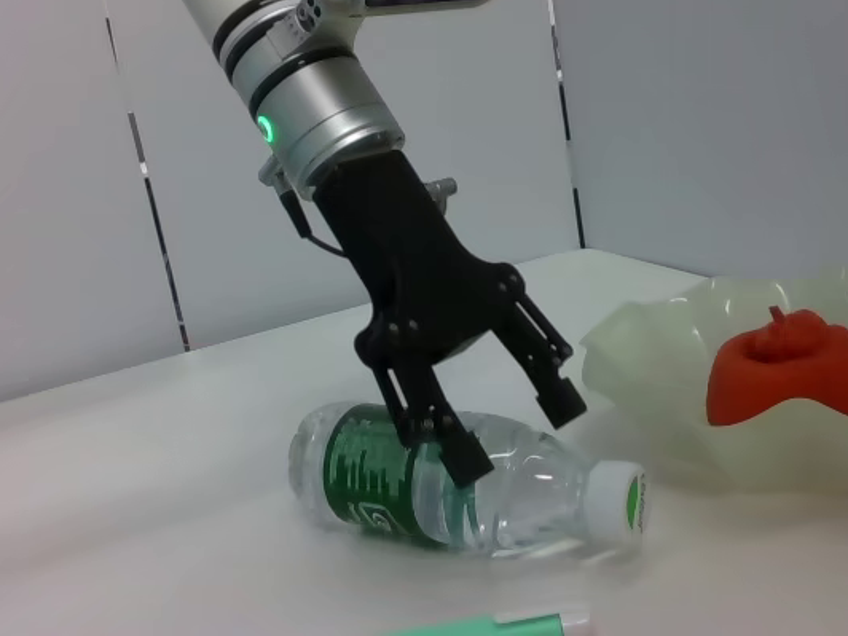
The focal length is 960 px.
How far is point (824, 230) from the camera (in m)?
0.69
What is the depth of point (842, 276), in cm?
56.0
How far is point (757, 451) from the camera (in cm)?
43.3
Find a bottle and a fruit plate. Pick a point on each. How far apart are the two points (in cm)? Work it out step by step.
Bottle: at (353, 475), depth ~ 46.1 cm
Fruit plate: at (651, 353), depth ~ 57.1 cm
Gap across the image ~ 17.2 cm
Depth gap = 57.1 - 46.1 = 11.0 cm
Distance = sqrt(gap across the image**2 + depth gap**2) = sqrt(17.2**2 + 11.0**2) = 20.4 cm
